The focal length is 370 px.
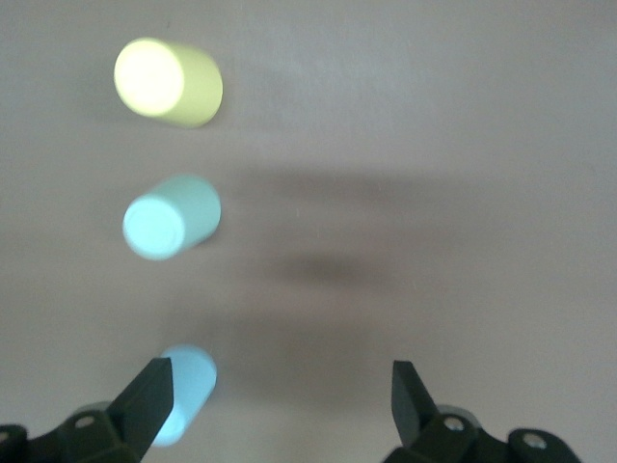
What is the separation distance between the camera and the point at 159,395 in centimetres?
13.7

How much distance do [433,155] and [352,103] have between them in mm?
98

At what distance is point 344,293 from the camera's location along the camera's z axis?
0.427 meters

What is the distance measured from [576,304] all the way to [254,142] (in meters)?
0.401

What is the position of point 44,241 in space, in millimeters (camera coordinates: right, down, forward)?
(-307, 10, 427)

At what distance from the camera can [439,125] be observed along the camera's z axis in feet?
1.219

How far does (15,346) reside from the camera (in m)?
0.468

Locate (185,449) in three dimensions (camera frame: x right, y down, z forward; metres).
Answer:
(-0.170, 0.293, 0.502)

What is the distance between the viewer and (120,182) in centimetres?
40.4

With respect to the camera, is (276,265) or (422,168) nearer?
(422,168)

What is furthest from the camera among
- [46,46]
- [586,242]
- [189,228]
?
[586,242]

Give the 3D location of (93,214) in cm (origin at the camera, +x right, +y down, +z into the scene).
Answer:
(-24.4, -2.1, 41.5)

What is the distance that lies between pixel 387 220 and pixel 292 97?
160mm

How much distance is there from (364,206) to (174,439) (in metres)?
0.299

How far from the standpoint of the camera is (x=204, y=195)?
0.383m

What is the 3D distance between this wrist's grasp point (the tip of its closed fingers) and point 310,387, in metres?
0.329

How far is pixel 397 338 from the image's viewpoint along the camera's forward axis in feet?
1.441

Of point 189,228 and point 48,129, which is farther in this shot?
point 48,129

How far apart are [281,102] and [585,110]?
29.8 cm

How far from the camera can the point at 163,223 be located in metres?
0.325

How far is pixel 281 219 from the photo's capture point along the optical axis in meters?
0.407

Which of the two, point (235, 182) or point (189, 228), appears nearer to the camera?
point (189, 228)

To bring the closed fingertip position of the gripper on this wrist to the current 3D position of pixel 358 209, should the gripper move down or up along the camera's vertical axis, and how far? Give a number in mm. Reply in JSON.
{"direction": "up", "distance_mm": 85}

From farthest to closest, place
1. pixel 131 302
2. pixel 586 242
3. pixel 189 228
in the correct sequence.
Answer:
pixel 131 302 > pixel 586 242 > pixel 189 228

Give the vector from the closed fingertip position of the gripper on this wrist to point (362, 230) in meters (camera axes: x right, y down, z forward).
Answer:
(0.067, -0.063, 0.242)

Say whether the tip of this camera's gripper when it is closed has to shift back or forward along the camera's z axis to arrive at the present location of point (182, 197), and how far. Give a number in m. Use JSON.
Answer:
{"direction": "forward", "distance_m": 0.185}

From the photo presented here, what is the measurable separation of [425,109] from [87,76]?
342 mm
